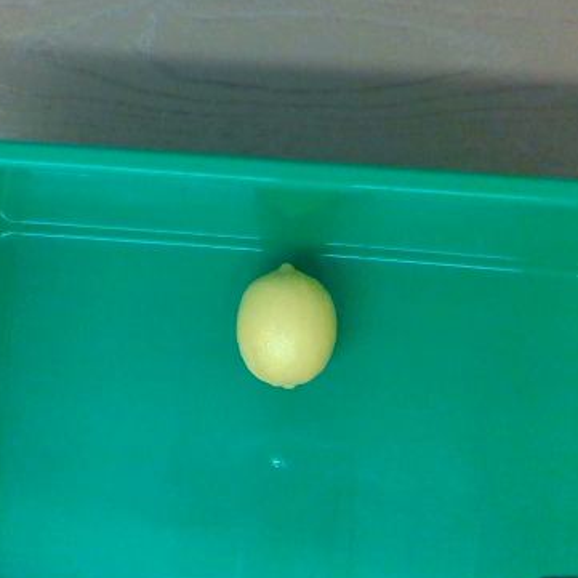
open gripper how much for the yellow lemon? ~5.0cm
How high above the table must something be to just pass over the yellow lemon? ~5.7cm
